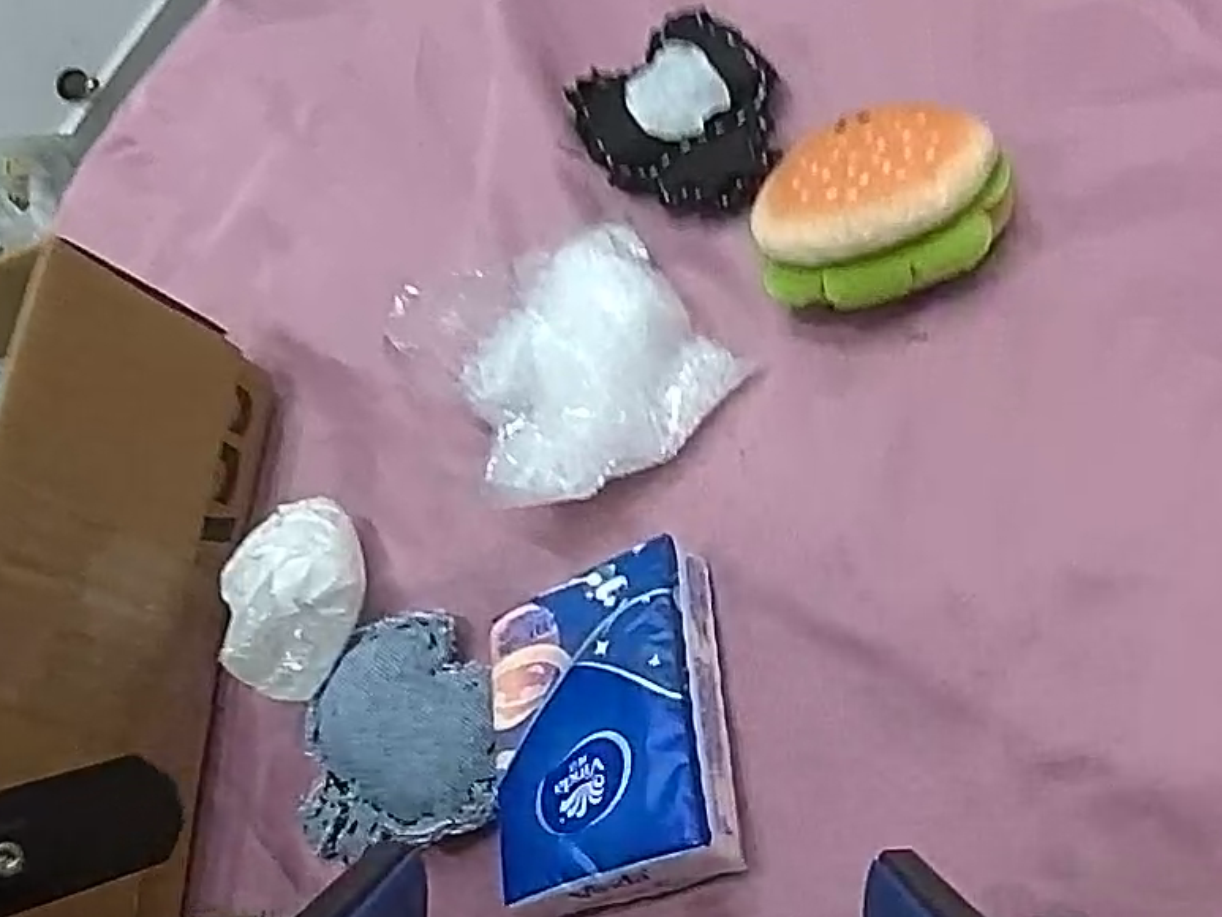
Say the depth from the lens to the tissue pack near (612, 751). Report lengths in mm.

Close to 236 mm.

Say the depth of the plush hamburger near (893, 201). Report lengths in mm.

Close to 241 mm.

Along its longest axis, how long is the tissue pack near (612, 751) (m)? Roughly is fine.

About 0.07 m.

